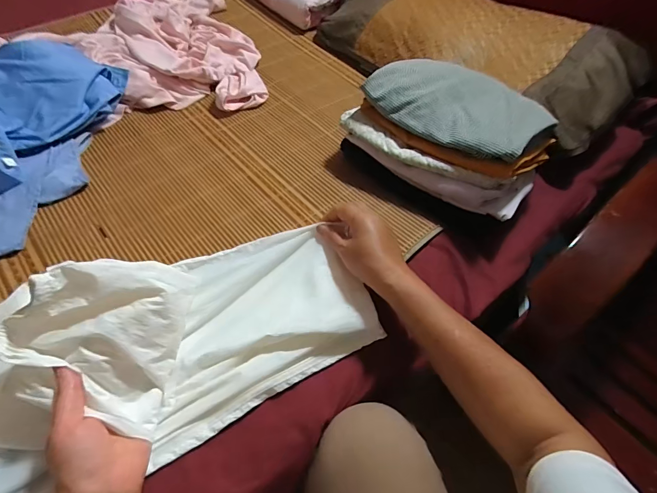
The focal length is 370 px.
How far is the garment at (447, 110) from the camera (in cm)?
57.8
